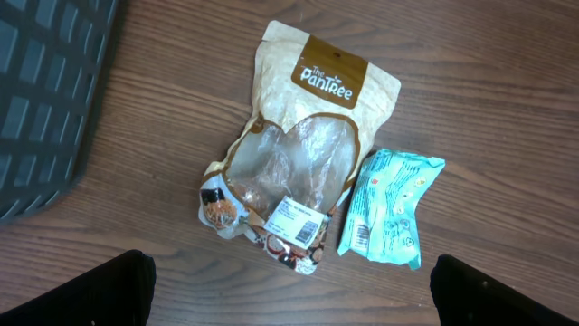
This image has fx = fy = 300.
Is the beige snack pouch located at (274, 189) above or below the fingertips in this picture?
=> Above
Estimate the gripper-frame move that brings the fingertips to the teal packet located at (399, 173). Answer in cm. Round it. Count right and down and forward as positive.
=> +11, +6, +18
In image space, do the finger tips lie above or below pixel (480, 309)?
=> Above
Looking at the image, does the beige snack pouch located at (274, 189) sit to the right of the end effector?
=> No
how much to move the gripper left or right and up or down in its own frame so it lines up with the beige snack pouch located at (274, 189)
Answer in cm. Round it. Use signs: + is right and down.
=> -1, +7
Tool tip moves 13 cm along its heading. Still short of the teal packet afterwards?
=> Yes
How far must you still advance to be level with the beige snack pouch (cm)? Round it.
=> 16
